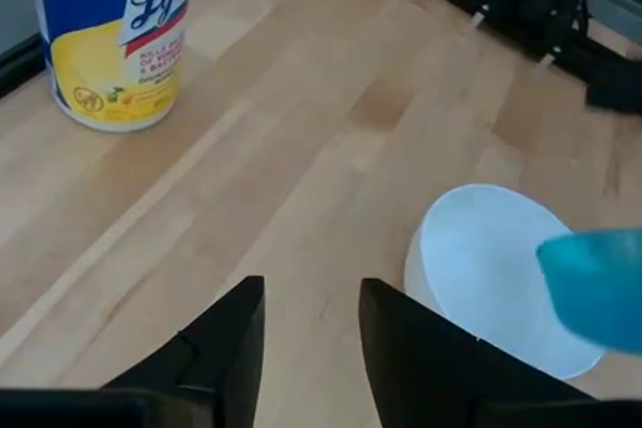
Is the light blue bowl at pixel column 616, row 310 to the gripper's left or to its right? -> right
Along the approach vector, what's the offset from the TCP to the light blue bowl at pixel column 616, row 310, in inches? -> ~4.9in
